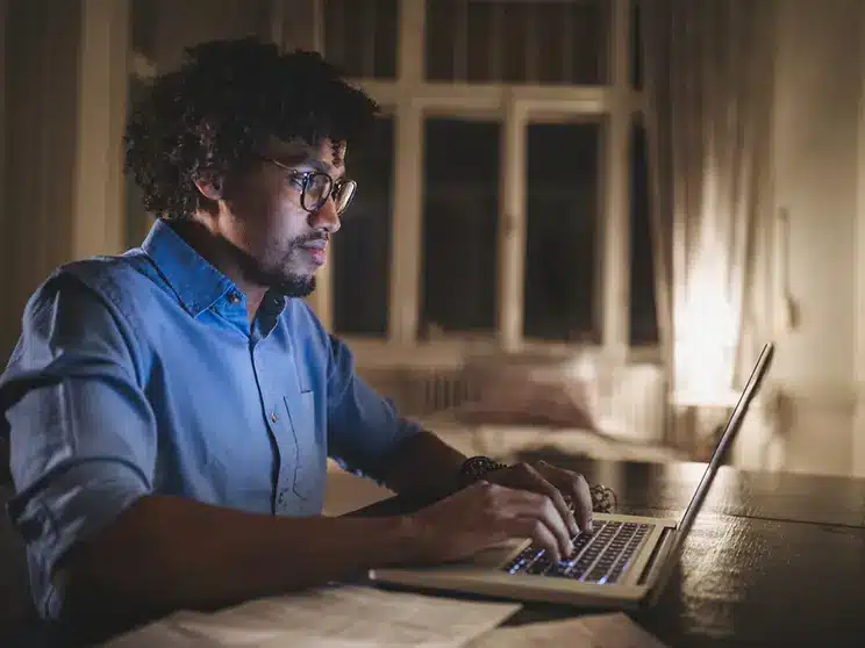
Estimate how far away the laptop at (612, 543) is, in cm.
89.6
